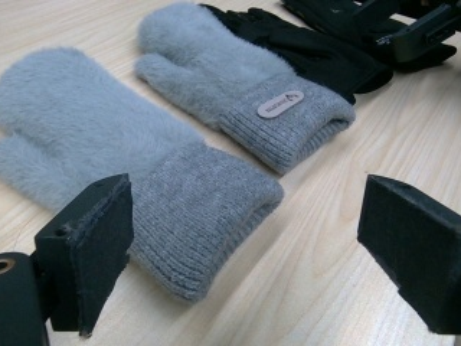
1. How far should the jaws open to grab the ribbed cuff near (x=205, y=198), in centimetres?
6.1 cm or so.
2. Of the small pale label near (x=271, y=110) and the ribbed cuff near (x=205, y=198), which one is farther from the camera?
That would be the small pale label.
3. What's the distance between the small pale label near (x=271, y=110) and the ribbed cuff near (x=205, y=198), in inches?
roughly 3.3 in
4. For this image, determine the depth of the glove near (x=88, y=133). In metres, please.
Its depth is about 0.193 m.
